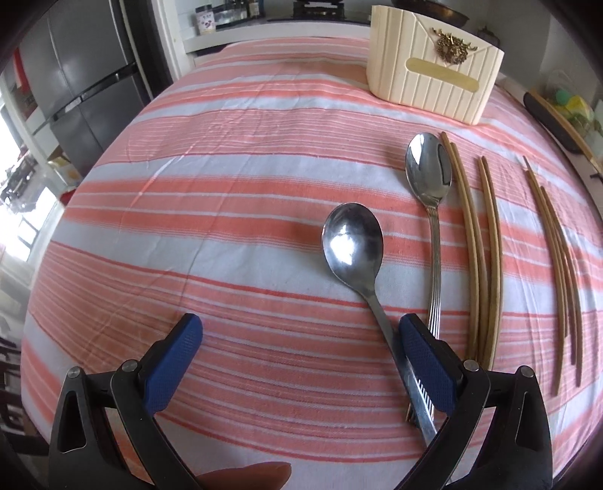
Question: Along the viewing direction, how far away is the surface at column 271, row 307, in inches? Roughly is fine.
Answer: 5 inches

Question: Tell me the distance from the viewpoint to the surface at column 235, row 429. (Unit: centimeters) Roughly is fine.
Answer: 8 centimeters

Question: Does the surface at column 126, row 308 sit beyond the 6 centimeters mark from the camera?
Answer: yes

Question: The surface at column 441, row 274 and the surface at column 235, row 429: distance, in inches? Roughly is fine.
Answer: 6 inches

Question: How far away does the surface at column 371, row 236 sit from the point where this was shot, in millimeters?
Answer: 119 millimeters

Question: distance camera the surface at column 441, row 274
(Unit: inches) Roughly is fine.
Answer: 5 inches

